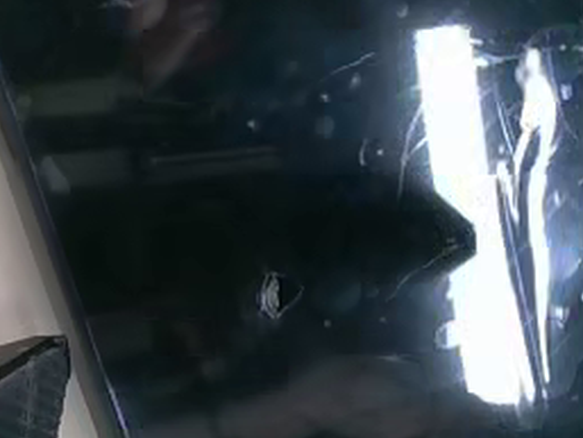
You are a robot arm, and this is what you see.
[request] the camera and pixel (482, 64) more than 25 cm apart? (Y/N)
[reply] N
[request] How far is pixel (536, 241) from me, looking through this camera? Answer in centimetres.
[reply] about 12.4 cm
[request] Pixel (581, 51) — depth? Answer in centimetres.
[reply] about 12.0 cm
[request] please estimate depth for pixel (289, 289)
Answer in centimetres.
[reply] about 10.8 cm
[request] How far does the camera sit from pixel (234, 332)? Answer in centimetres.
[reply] about 10.6 cm
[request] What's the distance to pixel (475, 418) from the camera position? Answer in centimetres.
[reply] about 12.3 cm
